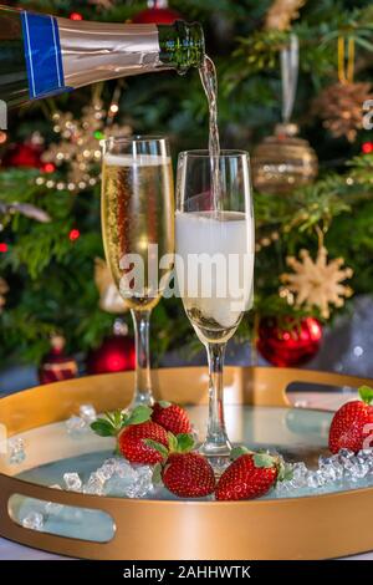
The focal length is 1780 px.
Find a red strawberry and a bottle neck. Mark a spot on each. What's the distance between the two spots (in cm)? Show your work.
Red strawberry: at (133, 433), depth ≈ 125.0 cm
Bottle neck: at (126, 49), depth ≈ 131.2 cm
Difference in the image plane ≈ 27.8 cm
Depth difference = 131.2 − 125.0 = 6.2 cm
Distance = √(difference in the image plane² + depth difference²) = √(27.8² + 6.2²) = 28.5 cm
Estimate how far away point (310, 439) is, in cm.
132.5
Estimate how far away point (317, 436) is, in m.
1.336
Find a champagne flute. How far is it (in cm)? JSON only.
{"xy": [215, 263], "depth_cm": 123.9}
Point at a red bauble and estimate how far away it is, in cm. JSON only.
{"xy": [289, 341], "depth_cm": 173.1}
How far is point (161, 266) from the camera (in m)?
1.367
